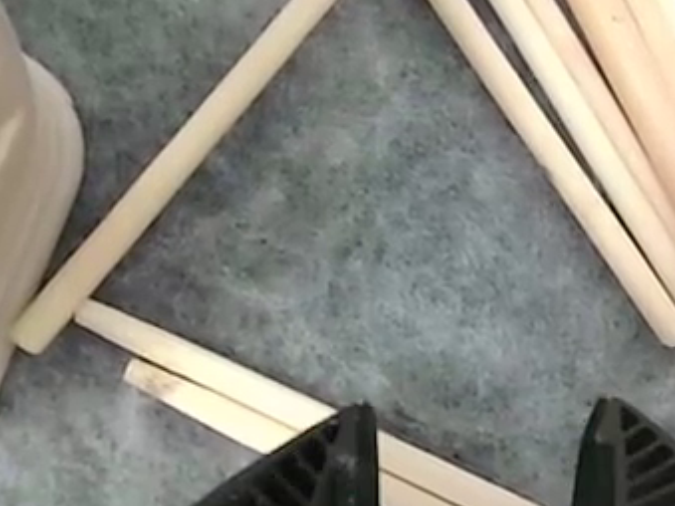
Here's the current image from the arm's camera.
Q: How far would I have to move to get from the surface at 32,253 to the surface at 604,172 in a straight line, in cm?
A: 9.8 centimetres
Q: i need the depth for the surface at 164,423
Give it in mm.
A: 149 millimetres
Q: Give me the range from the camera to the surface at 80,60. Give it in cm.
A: 16.2 centimetres
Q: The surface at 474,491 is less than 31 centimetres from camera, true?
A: yep
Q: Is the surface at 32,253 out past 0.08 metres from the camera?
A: yep
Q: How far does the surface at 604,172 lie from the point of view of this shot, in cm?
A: 16.0 centimetres
